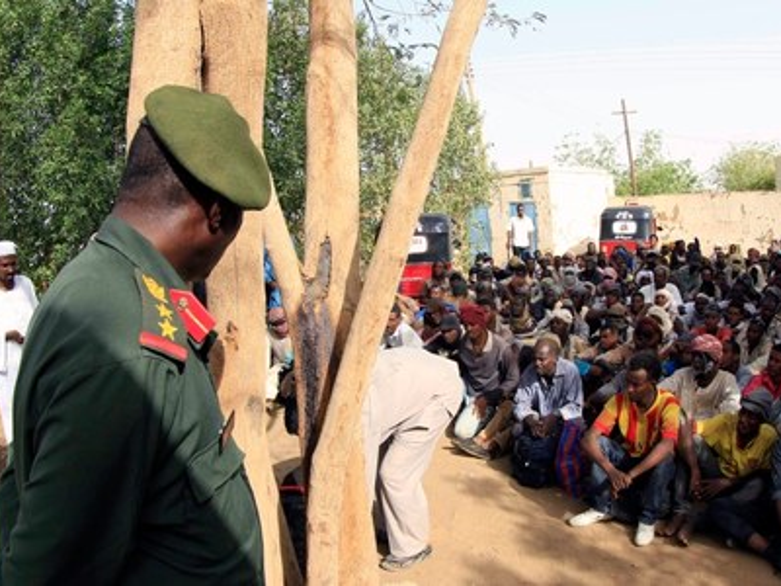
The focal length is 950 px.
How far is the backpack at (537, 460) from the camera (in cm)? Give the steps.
Opposite edges: (531, 434), (531, 487)
Physical size ≈ 33.3 cm
Size in pixels = 487 − 434 = 53 px
Distance from the camera = focal length × physical size ÷ size in pixels = 950 × 33.3 ÷ 53 = 596.9 cm
